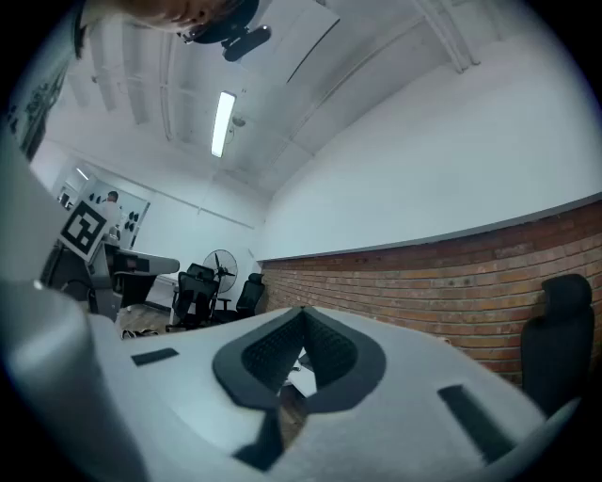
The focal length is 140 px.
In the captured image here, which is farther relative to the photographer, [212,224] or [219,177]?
[219,177]

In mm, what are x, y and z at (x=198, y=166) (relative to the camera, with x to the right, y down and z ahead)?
(-2399, -1648, 2624)

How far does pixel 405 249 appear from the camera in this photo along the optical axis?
0.78 metres

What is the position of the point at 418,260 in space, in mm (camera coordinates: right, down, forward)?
(679, 132, 695)

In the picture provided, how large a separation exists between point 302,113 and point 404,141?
1.38 m

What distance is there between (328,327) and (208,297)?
2.07 metres

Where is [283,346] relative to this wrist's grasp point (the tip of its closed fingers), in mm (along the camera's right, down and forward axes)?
(-6, 21, -24)

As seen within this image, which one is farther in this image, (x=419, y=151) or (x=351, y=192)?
(x=351, y=192)

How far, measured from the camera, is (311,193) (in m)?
1.79

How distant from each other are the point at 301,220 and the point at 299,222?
0.04 m

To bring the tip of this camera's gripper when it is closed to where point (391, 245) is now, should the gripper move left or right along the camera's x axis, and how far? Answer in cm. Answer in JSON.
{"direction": "right", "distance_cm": 54.7}

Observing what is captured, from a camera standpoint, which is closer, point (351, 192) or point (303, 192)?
point (351, 192)

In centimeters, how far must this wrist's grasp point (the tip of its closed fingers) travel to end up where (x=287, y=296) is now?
178.7

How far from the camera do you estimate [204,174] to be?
269.2 cm

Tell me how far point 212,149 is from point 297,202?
5.713 feet

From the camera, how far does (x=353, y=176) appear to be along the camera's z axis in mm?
1220

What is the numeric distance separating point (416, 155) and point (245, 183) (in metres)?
3.36

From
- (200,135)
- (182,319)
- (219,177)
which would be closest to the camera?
(182,319)

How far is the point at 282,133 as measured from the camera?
6.032ft

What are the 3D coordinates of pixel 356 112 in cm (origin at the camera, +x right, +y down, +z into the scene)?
(66.1, -152.3, 132.8)

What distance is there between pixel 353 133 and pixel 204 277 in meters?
2.49

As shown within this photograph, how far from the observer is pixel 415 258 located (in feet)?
2.34

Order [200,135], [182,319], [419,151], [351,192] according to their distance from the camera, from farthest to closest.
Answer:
[200,135], [182,319], [351,192], [419,151]

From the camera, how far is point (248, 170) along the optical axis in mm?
2811

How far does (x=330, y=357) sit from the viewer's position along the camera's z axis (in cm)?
7.4

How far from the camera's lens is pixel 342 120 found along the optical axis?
1.49 metres

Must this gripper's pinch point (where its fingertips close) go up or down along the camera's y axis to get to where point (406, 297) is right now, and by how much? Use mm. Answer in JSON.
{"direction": "down", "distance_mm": 295}
